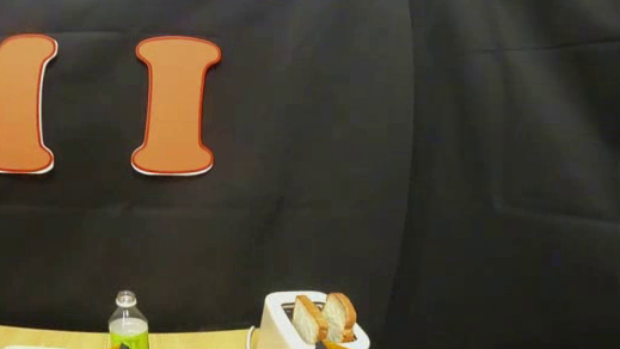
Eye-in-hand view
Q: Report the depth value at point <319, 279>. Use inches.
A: Point <319, 279> sits 34.9 in from the camera.
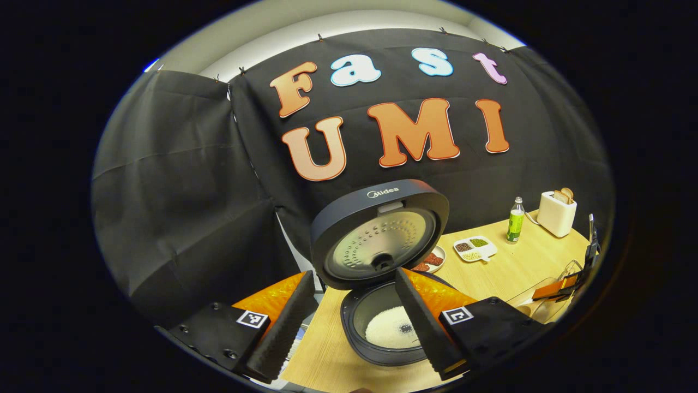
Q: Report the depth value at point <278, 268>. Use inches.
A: Point <278, 268> sits 34.4 in from the camera.
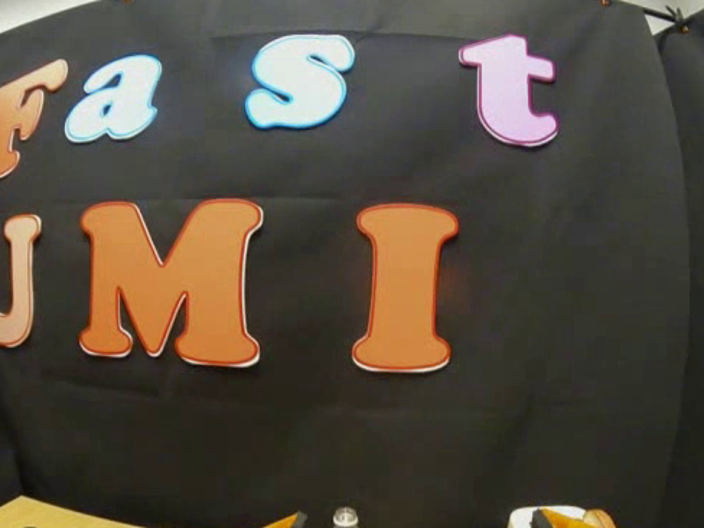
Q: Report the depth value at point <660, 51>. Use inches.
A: Point <660, 51> sits 38.4 in from the camera.
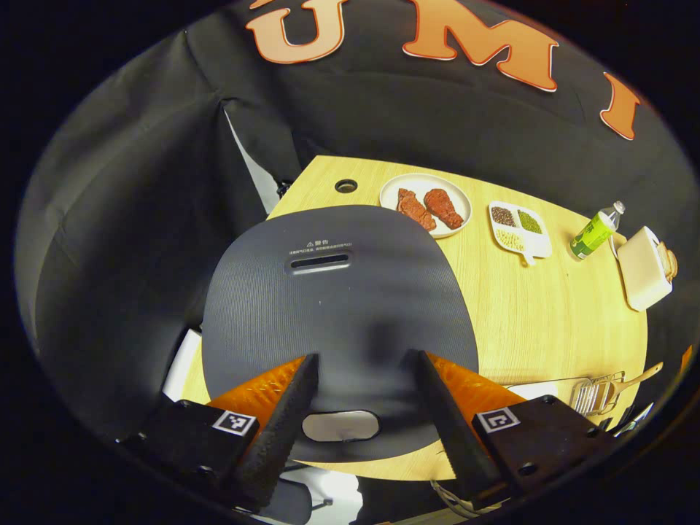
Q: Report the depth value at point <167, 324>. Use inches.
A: Point <167, 324> sits 25.3 in from the camera.
